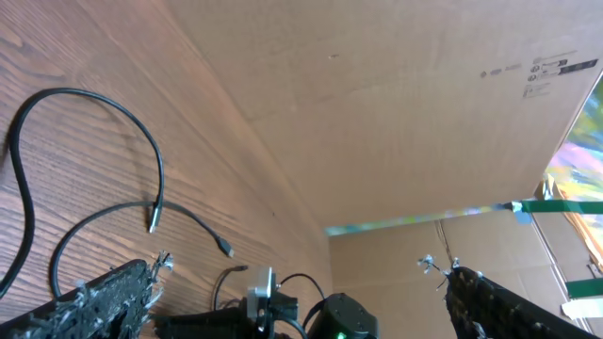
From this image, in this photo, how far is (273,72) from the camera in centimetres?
60.8

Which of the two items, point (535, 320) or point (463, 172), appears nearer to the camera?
point (535, 320)

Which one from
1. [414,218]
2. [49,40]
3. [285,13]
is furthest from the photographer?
[414,218]

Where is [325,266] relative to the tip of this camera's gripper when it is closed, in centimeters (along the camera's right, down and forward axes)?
(8.7, 32.5, 104.1)

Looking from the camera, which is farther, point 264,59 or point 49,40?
point 264,59

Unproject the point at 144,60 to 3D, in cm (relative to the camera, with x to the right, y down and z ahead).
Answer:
(-20.7, -14.4, 39.8)

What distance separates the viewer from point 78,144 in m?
0.283

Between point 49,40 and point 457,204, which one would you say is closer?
point 49,40

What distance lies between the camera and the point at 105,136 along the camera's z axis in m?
0.314

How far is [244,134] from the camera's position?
26.43 inches

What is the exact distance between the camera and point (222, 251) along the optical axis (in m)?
0.485

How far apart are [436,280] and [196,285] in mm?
951

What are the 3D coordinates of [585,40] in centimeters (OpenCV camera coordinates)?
(53.4, -24.6, 57.3)

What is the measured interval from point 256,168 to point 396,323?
77.3 centimetres

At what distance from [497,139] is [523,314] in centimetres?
89.1

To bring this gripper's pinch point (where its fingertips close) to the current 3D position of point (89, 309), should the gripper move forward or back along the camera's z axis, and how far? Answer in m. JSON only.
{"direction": "back", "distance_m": 0.027}

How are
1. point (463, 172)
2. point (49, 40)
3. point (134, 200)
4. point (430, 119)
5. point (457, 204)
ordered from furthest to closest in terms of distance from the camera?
1. point (457, 204)
2. point (463, 172)
3. point (430, 119)
4. point (134, 200)
5. point (49, 40)

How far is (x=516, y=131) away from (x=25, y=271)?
95.8 centimetres

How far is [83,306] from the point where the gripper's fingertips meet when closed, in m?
0.055

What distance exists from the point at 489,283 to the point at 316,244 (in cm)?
101.8

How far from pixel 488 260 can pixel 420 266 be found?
8.99 inches

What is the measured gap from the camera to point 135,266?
8.7 centimetres

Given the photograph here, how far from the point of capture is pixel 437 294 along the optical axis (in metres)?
1.061

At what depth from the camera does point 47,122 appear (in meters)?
0.260

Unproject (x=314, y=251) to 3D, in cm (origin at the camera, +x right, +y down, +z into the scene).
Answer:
(3.9, 27.1, 102.0)

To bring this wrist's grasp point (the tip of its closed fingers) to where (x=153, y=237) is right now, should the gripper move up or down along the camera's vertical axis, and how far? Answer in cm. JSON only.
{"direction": "down", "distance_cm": 4.3}

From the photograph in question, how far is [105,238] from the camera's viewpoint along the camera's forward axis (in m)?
0.290
